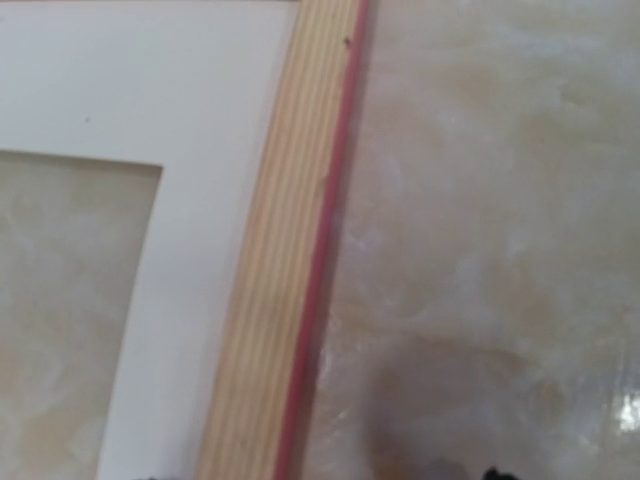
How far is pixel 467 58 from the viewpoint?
0.419 feet

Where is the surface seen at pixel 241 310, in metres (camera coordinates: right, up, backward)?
(-0.016, -0.015, -0.108)

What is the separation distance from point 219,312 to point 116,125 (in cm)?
5.9

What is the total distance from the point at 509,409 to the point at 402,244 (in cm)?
4.3

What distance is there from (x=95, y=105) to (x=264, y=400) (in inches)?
3.59

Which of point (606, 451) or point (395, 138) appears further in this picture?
point (395, 138)

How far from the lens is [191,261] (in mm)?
116

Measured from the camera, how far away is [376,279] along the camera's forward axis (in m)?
0.113

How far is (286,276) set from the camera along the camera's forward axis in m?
0.109

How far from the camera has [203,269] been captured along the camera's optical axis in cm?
11.5

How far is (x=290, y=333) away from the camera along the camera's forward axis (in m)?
0.105

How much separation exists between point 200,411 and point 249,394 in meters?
0.012

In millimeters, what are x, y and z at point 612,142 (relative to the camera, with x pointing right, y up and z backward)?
(76, 25, -118)

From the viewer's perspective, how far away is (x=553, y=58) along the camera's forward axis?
12.6 centimetres

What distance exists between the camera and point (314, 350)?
0.109 m

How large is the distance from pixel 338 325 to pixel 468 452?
0.128ft

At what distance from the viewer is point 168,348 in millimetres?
110

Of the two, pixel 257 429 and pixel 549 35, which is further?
pixel 549 35

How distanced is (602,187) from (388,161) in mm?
54

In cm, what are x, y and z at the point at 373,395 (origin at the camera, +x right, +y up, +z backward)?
(1.2, -3.3, -10.6)
